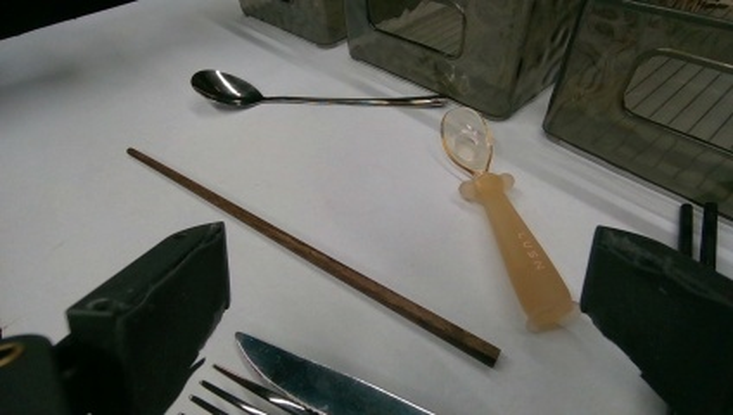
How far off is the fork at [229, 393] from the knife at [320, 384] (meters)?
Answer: 0.035 metres
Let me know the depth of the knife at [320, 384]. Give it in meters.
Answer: 0.132 metres
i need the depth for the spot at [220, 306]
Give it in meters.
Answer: 0.080 metres
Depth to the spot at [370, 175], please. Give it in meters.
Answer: 0.211 metres
